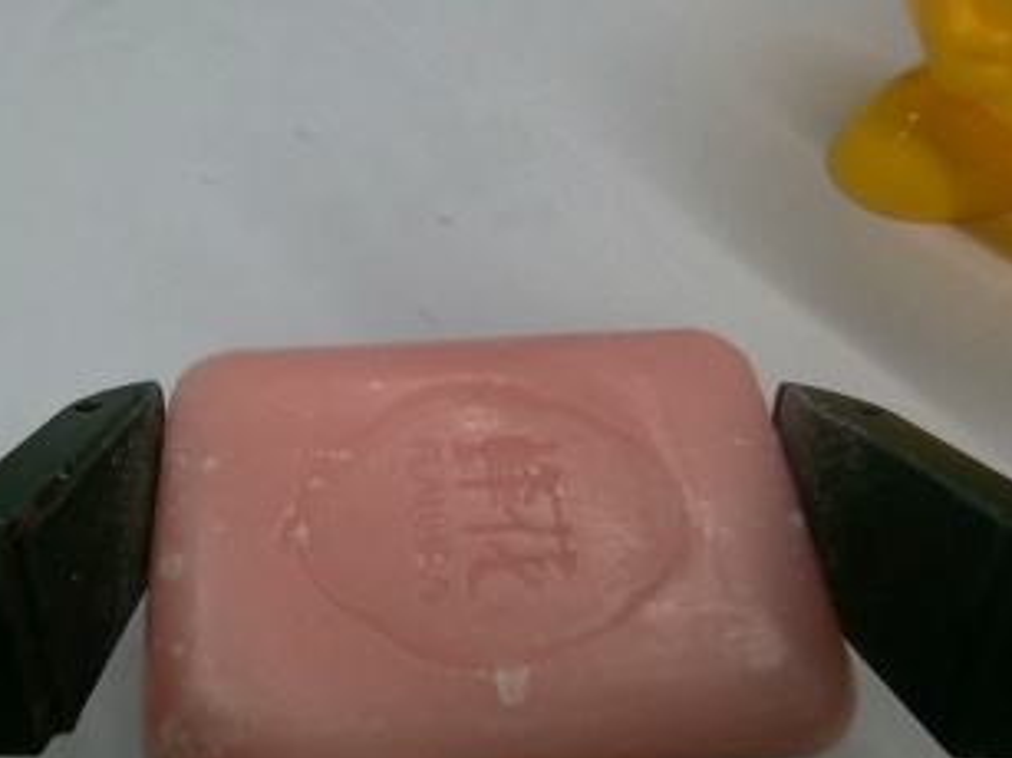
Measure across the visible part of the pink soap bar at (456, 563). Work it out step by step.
Physical span ≈ 6.6 cm
Opposite edges: (151, 580), (809, 545)
Span in the image = √((809 − 151)² + (580 − 545)²) = 659 px
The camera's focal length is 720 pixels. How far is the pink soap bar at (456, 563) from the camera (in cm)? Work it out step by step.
Distance from the camera = focal length × physical span ÷ span in the image = 720 × 6.6 ÷ 659 = 7.2 cm
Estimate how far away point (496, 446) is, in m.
0.07
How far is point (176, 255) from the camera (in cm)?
13.5
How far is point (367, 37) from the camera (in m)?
0.17
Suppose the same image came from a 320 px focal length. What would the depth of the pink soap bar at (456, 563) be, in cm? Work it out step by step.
Distance from the camera = focal length × physical span ÷ span in the image = 320 × 6.6 ÷ 659 = 3.2 cm
